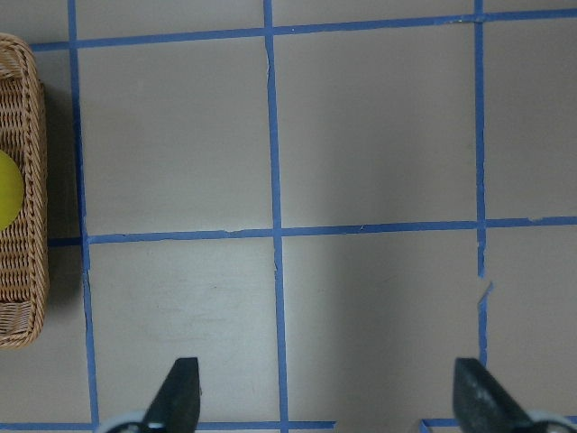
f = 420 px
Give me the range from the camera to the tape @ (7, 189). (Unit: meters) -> Its depth is about 0.480 meters.
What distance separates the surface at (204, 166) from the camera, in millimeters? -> Maybe 504 millimeters.
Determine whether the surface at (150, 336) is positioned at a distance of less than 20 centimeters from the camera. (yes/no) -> no
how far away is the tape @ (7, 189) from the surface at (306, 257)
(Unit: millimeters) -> Just about 356 millimeters.
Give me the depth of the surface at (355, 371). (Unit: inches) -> The surface at (355, 371) sits about 19.9 inches away.
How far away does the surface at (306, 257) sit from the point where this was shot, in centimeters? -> 50.3 centimeters from the camera.
